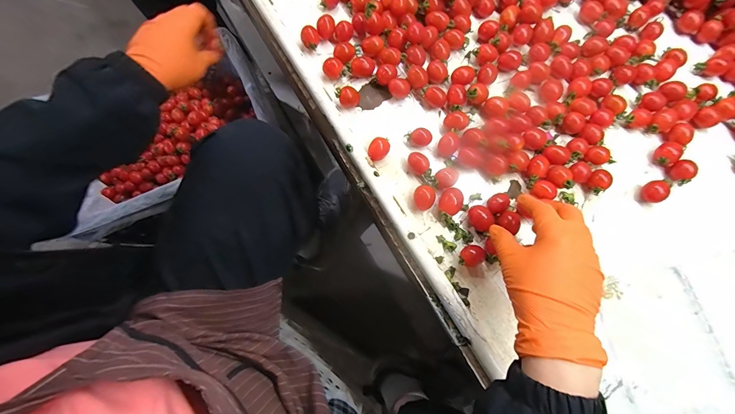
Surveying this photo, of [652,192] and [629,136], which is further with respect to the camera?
[629,136]

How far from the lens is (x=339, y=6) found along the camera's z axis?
0.445m

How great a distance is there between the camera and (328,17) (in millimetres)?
417

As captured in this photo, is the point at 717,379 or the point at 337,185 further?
the point at 337,185

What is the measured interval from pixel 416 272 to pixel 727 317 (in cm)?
33.5

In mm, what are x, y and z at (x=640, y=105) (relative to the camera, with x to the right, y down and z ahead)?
(346, -129, 405)

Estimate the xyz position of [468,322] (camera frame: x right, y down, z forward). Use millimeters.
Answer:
(104, 120, 332)

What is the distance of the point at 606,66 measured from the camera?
0.416 m

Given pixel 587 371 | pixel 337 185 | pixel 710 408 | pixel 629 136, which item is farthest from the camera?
pixel 337 185

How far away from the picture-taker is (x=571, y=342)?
0.220m

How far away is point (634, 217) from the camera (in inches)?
15.12

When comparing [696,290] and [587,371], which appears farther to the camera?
[696,290]

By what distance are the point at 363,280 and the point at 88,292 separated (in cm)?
87.0

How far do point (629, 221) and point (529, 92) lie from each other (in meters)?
0.200

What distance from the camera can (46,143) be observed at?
0.969 ft

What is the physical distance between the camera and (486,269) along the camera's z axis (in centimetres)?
36.8

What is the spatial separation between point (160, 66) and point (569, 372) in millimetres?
465

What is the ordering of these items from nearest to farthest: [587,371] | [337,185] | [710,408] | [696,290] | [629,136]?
[587,371]
[710,408]
[696,290]
[629,136]
[337,185]

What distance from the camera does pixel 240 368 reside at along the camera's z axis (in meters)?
0.381

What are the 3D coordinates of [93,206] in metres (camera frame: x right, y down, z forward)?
(-0.516, 0.000, 0.603)

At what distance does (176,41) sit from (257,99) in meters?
0.288

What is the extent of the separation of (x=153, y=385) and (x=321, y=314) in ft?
3.010

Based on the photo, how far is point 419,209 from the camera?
0.374 m
